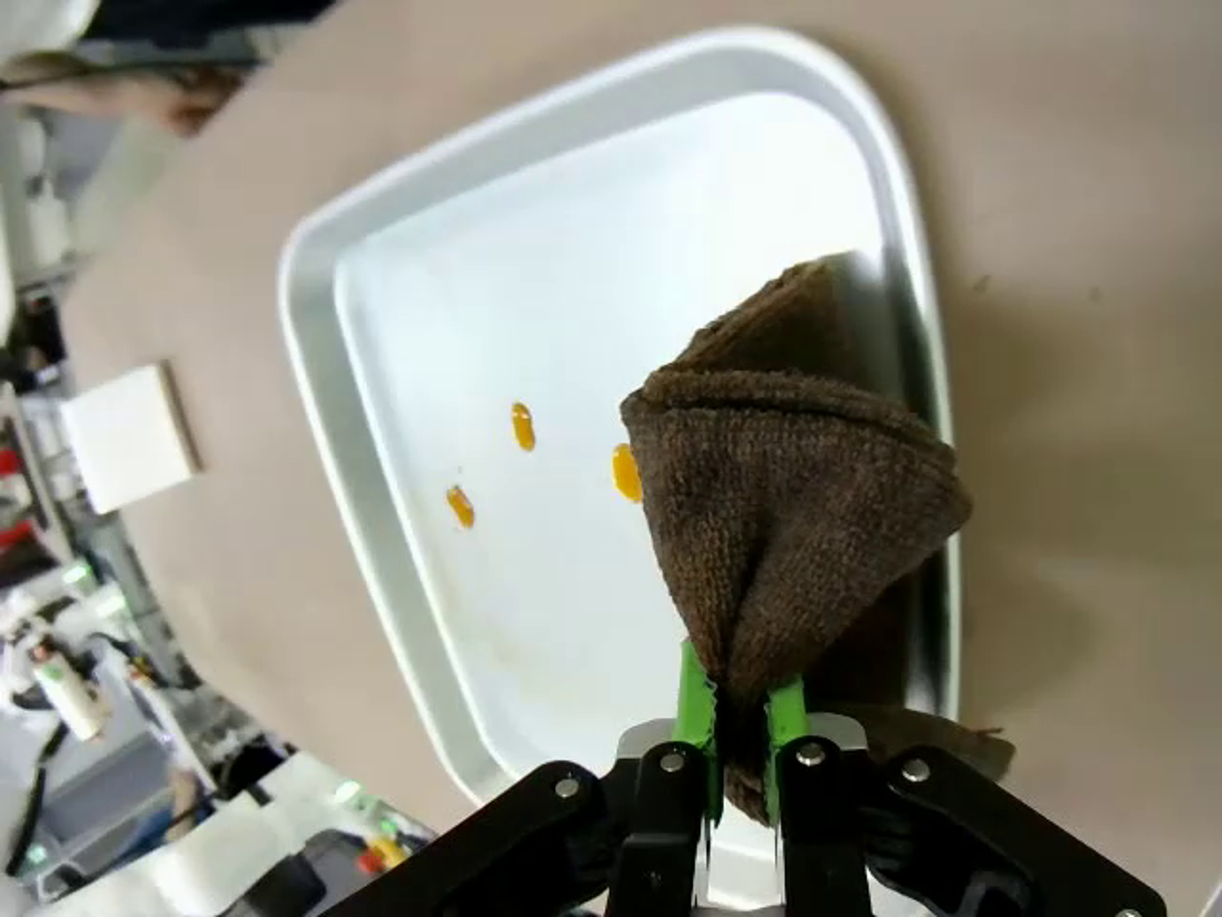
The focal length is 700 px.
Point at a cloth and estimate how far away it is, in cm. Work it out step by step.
Pixel: (793, 505)
Endpoints: (664, 576), (961, 487)
Span in the image = sqrt((961 - 664)**2 + (576 - 487)**2) = 310 px
Actual span ~ 5.5 cm
Depth = focal length * actual span / span in the image = 700 * 5.5 / 310 = 12.4 cm
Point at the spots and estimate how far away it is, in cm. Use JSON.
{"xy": [520, 426], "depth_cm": 28.5}
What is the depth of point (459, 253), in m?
0.269
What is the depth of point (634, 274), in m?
0.226
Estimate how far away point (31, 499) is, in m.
1.649
